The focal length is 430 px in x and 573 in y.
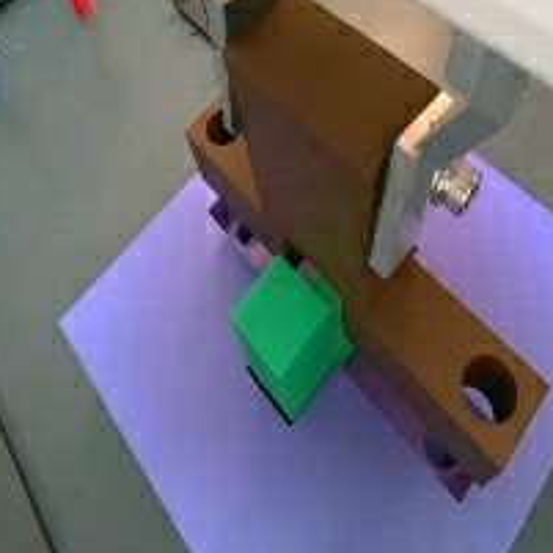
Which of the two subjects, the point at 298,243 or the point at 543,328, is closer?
the point at 298,243

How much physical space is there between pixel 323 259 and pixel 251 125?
0.169ft

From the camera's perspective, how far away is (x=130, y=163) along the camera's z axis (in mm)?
367

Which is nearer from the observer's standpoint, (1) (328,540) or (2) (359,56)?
(2) (359,56)

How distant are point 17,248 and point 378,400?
296 mm

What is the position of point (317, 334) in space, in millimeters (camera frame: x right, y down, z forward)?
(18, 18, 182)

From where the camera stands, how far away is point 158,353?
0.24 metres

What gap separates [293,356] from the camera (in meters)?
0.17

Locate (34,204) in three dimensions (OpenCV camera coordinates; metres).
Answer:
(-0.204, -0.045, 0.365)

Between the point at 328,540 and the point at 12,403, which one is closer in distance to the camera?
the point at 328,540

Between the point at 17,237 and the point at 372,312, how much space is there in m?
0.31

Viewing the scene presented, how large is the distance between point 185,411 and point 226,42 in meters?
0.14

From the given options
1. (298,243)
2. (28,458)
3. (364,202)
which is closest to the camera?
(364,202)

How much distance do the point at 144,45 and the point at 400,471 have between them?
0.37 metres

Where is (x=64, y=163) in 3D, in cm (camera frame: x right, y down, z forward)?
(-18.5, -7.4, 37.7)

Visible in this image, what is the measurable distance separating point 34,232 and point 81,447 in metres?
0.15

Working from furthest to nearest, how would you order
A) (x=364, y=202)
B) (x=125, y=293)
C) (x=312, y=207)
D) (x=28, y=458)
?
(x=28, y=458), (x=125, y=293), (x=312, y=207), (x=364, y=202)

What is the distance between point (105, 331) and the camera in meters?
0.25

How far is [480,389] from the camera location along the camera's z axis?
7.70 inches

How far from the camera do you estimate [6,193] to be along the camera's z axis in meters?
0.37

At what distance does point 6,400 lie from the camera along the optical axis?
0.30 metres

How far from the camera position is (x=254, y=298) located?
0.19 meters

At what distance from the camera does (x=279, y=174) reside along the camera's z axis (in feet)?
0.55
